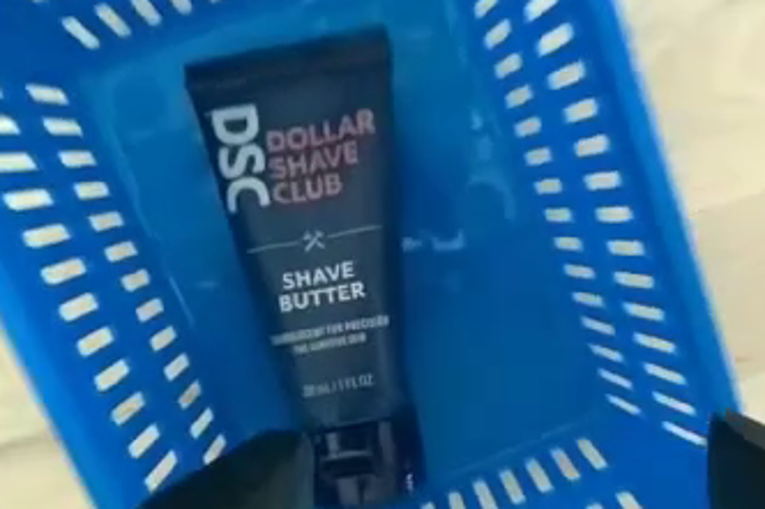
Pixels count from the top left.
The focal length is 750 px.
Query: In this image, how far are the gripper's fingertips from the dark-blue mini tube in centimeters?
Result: 7.4
